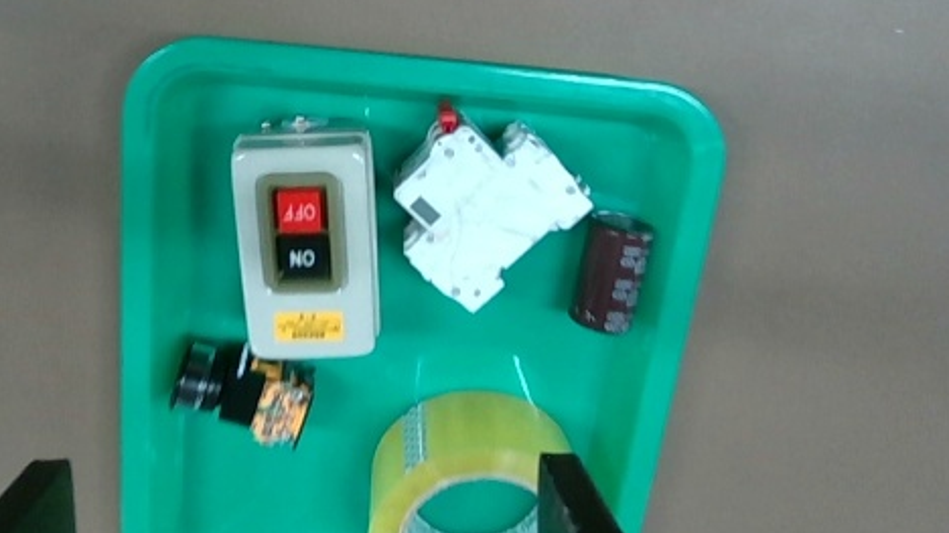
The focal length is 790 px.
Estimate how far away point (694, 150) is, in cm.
34.0
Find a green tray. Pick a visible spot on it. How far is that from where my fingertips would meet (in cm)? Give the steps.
Where the fingertips would meet: at (309, 471), depth ≈ 16.4 cm
Green tray: at (242, 531), depth ≈ 43.6 cm
Ahead = object depth − fingertip depth = 43.6 − 16.4 = 27.2 cm
Right of the fingertips ≈ -5.5 cm
Down from the fingertips ≈ 13.7 cm
Straight-line distance = √(ahead² + right² + down²) = √(27.2² + (-5.5)² + 13.7²) = 30.9 cm
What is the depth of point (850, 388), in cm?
40.2
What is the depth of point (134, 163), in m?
0.345
